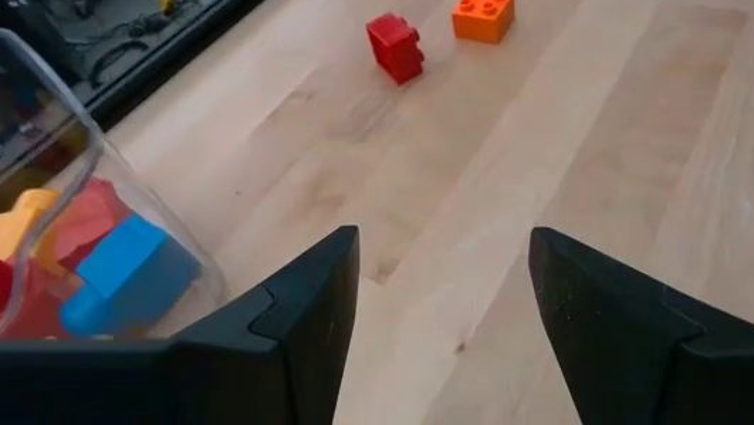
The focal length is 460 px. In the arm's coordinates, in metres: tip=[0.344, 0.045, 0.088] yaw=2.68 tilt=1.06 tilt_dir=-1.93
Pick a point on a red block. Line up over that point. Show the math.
Red block: at (396, 47)
Where the gripper would land: (469, 379)
Gap right in the picture ~ -0.025 m
Gap up in the picture ~ 0.185 m
Picture right, in the arm's axes = (cos(yaw), sin(yaw)) = (cos(2.68), sin(2.68)) = (-0.895, 0.445)
Picture up, in the arm's axes = (-sin(yaw), cos(yaw)) = (-0.445, -0.895)
Move = gap right * picture right + gap up * picture up = -0.025 * (-0.895, 0.445) + 0.185 * (-0.445, -0.895) = (-0.060, -0.177) m
Target = tip + move = (0.344, 0.045) + (-0.060, -0.177) = (0.284, -0.132) m
Distance to move = sqrt((-0.060)**2 + (-0.177)**2) = 0.187 m
Lined up before the move (within 0.02 m)? 0.187 >= 0.02, so no
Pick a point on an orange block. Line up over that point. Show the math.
Orange block: at (484, 12)
Where the gripper would land: (469, 379)
Gap right in the picture ~ 0.031 m
Gap up in the picture ~ 0.213 m
Picture right, in the arm's axes = (cos(yaw), sin(yaw)) = (cos(2.68), sin(2.68)) = (-0.895, 0.445)
Picture up, in the arm's axes = (-sin(yaw), cos(yaw)) = (-0.445, -0.895)
Move = gap right * picture right + gap up * picture up = 0.031 * (-0.895, 0.445) + 0.213 * (-0.445, -0.895) = (-0.123, -0.177) m
Target = tip + move = (0.344, 0.045) + (-0.123, -0.177) = (0.221, -0.132) m
Distance to move = sqrt((-0.123)**2 + (-0.177)**2) = 0.216 m
Lined up before the move (within 0.02 m)? 0.216 >= 0.02, so no
